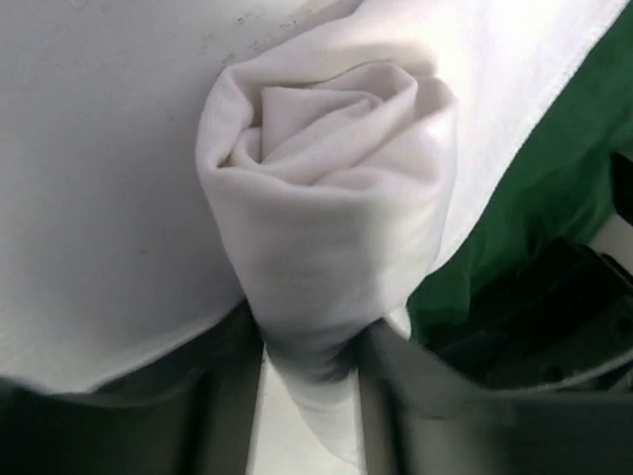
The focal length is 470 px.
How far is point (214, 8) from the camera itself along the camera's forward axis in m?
0.09

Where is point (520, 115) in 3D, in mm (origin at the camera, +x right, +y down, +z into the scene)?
(75, -45, 169)

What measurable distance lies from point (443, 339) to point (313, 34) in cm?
14.9

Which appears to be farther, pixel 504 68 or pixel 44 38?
pixel 504 68

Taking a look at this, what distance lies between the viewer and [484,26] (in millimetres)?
135

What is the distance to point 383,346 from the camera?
3.81 inches

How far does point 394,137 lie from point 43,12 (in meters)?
0.07

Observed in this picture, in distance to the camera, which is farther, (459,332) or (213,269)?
(459,332)

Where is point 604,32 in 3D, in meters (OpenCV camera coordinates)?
(0.111, -0.079, 0.176)

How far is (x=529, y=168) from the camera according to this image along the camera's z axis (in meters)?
0.19

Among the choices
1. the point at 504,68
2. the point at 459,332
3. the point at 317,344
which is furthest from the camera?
the point at 459,332

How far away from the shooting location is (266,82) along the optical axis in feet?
0.35

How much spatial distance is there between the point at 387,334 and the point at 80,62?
81mm

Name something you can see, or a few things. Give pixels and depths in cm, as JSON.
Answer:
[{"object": "white t-shirt", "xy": [330, 184], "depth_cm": 10.4}]

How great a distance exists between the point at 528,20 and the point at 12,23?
14.3 centimetres

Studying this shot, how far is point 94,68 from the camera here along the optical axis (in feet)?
0.28

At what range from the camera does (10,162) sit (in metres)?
0.09

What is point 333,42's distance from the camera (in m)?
0.11
